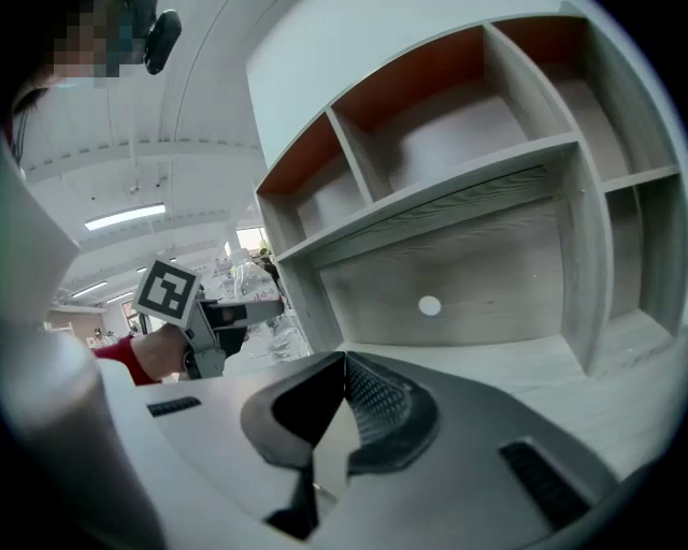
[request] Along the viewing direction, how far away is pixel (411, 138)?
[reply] Roughly 26.2 cm.
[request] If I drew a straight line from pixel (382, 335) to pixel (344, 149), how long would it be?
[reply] Around 45.9 cm.
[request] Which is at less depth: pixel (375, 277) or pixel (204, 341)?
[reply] Pixel (204, 341), I think.
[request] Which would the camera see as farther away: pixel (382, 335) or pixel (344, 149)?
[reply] It's pixel (382, 335).
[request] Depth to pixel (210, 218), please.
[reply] 279.8 cm or so.
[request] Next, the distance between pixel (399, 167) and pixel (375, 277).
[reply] Around 26.4 cm.
